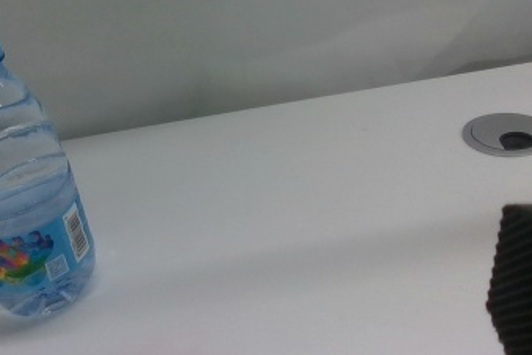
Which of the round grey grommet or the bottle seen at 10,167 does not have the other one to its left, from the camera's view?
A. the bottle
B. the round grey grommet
A
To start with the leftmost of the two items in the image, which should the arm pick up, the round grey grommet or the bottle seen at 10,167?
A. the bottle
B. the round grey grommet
A
